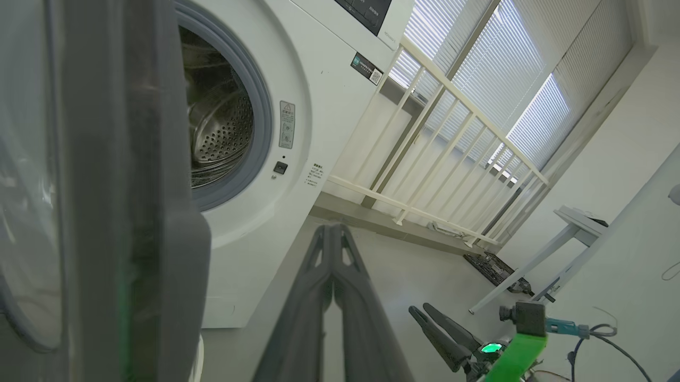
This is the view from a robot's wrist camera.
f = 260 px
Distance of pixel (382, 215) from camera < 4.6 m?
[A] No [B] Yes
[B] Yes
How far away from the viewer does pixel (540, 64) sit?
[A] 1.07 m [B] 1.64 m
[B] 1.64 m
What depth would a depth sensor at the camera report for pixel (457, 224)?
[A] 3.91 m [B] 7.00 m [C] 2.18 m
[C] 2.18 m
